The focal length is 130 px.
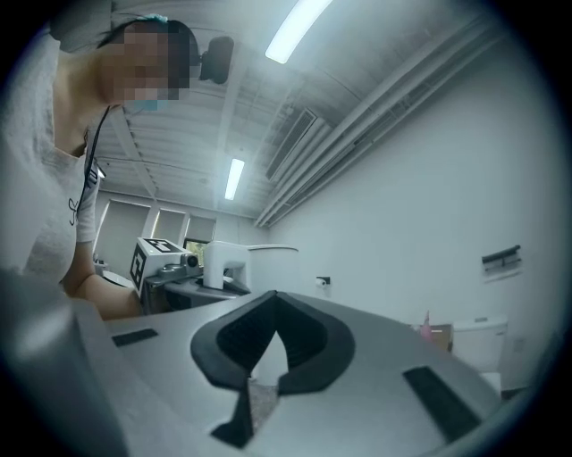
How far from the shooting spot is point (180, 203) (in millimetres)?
2873

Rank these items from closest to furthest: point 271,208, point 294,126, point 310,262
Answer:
point 294,126 < point 310,262 < point 271,208

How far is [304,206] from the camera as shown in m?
2.447

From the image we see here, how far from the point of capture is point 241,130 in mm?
1478

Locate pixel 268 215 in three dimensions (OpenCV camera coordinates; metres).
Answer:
(-0.417, -0.269, 3.163)

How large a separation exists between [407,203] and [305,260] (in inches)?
65.43

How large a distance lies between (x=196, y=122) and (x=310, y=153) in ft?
5.067

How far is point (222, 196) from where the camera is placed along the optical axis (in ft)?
9.351

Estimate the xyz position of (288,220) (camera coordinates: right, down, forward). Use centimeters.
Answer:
(4.3, -13.0, 290.4)

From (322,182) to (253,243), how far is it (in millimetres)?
2443

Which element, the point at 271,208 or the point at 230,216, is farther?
the point at 230,216

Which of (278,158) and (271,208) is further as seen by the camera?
(271,208)

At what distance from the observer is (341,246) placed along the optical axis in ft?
5.243

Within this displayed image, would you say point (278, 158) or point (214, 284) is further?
point (278, 158)

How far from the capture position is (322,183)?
1.930m

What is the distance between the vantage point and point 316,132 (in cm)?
133.4

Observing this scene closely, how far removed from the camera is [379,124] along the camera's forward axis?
3.658ft

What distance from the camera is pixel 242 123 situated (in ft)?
4.558

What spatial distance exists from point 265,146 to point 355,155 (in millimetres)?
1187

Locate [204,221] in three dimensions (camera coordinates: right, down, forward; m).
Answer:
(-2.153, -0.134, 3.232)

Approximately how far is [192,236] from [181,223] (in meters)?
0.427

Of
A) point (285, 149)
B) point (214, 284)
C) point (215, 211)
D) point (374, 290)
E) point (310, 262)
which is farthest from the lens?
point (215, 211)

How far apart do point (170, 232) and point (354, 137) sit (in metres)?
4.075
